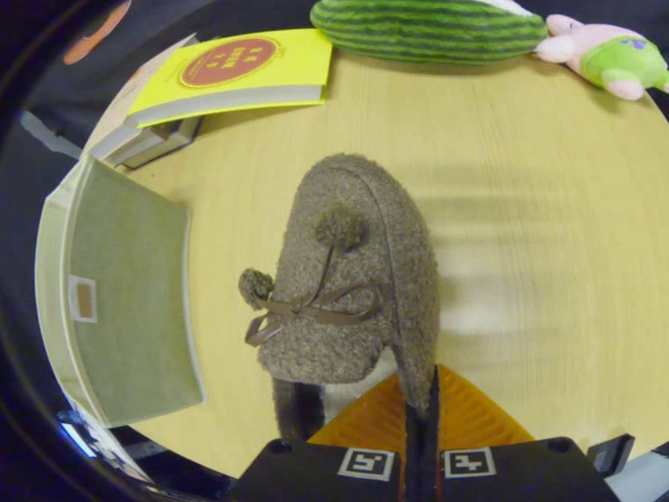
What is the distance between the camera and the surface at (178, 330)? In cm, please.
About 29.9 cm.
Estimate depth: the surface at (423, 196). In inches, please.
About 10.0 in.
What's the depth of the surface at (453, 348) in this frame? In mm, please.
About 205 mm.
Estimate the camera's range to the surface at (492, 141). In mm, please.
About 247 mm.
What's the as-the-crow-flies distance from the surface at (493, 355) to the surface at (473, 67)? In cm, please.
About 38.7 cm.
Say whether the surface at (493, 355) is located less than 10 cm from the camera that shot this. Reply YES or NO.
NO.
